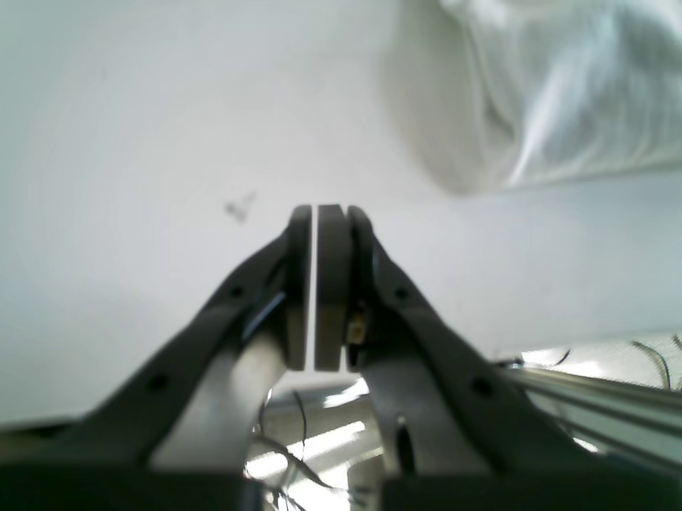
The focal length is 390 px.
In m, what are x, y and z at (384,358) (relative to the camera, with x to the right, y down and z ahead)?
(0.010, 0.023, 0.086)

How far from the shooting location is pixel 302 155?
20.5 cm

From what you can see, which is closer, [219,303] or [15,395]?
[219,303]

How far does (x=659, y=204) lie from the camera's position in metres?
0.187

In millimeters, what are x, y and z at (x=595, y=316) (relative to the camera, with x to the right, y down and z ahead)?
(117, 28, 183)

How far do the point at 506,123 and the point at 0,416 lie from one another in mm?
294

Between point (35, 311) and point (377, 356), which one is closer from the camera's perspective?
point (377, 356)

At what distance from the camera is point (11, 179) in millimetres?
210

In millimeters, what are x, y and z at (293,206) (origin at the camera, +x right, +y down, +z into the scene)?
(-25, -25, 198)

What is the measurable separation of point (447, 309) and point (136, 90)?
21.1 cm

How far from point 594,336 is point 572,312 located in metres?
0.014

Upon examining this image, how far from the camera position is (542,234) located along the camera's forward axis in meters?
0.190

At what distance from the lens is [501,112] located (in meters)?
0.196

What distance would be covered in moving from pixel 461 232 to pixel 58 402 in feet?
0.712

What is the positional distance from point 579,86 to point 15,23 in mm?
335

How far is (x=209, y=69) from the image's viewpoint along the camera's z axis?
0.715 feet

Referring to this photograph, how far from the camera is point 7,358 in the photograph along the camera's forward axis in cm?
18.9

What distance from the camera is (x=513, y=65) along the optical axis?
196 millimetres

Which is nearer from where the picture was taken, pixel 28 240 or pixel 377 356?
pixel 377 356

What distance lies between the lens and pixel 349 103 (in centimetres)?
21.1

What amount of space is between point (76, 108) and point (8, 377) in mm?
153

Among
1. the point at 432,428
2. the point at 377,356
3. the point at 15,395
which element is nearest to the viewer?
the point at 432,428

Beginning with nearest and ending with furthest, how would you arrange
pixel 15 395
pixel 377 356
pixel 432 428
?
pixel 432 428
pixel 377 356
pixel 15 395
